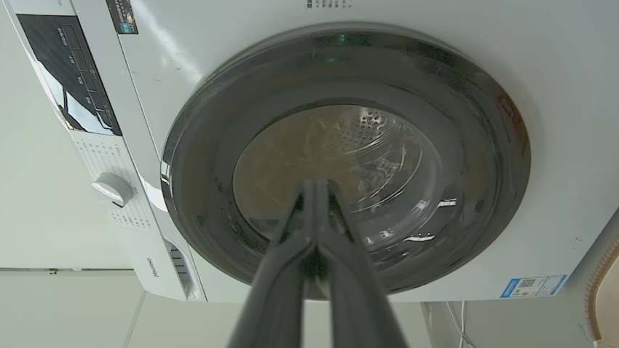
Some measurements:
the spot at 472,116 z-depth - 16 in
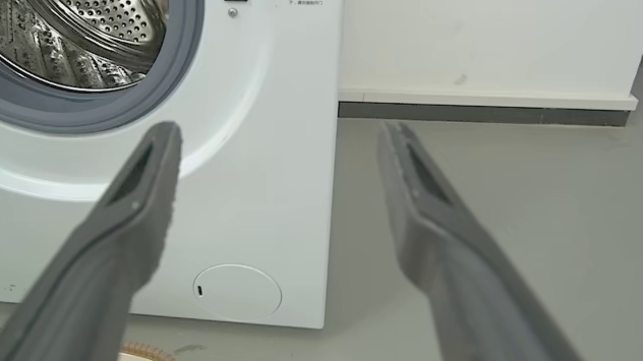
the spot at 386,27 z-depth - 41 in
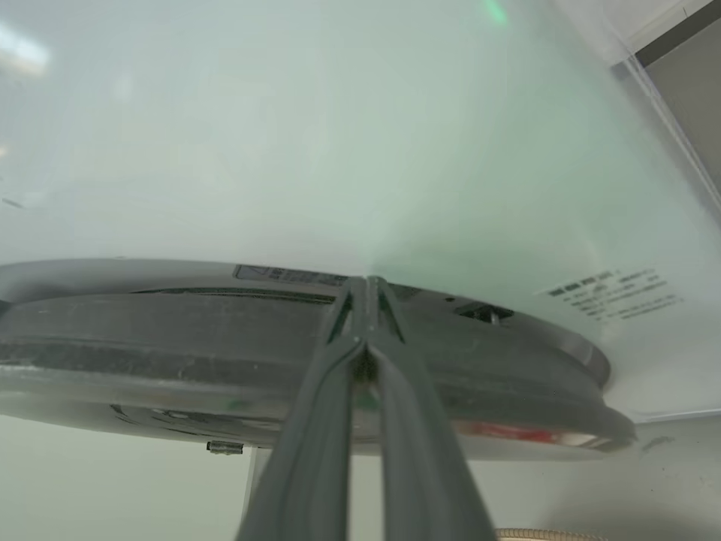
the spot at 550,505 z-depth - 20 in
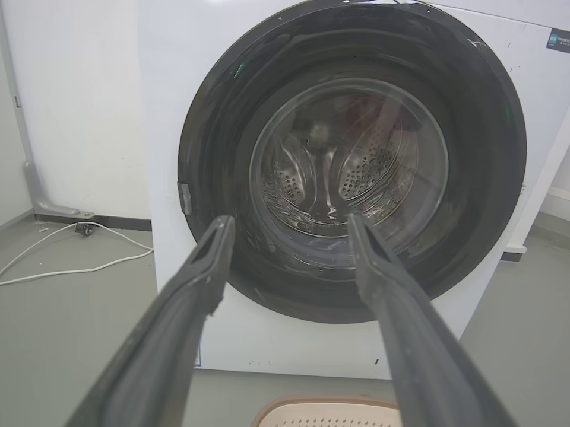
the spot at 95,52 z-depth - 35 in
